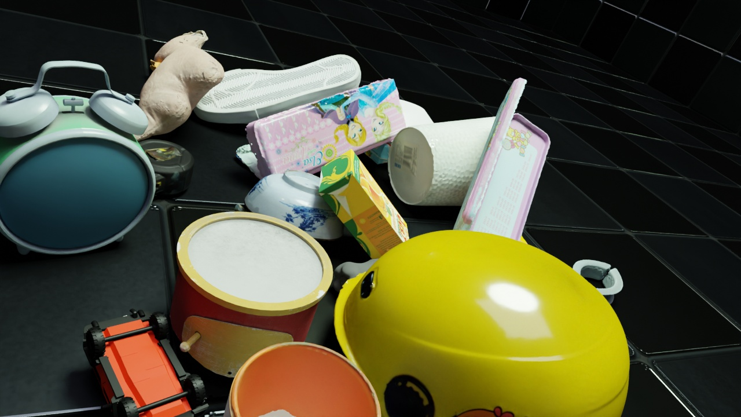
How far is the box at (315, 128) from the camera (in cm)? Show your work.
Edges: (254, 157), (402, 110)
Real size ≈ 20.6 cm
Size in pixels = √((402 - 254)² + (157 - 110)²) = 155 px
Focal length ≈ 530 px
Distance from the camera = focal length × real size / size in pixels = 530 × 20.6 / 155 = 70.4 cm
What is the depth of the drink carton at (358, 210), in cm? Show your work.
Edges: (328, 162), (391, 248)
Real size ≈ 11.5 cm
Size in pixels = √((391 - 328)² + (248 - 162)²) = 107 px
Distance from the camera = focal length × real size / size in pixels = 530 × 11.5 / 107 = 57.0 cm
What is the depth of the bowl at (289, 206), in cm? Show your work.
Edges: (247, 194), (343, 234)
Real size ≈ 11.4 cm
Size in pixels = √((343 - 247)² + (234 - 194)²) = 104 px
Distance from the camera = focal length × real size / size in pixels = 530 × 11.4 / 104 = 58.1 cm
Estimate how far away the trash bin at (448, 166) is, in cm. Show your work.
Edges: (387, 161), (479, 161)
Real size ≈ 12.9 cm
Size in pixels = 479 - 387 = 92 px
Distance from the camera = focal length × real size / size in pixels = 530 × 12.9 / 92 = 74.3 cm
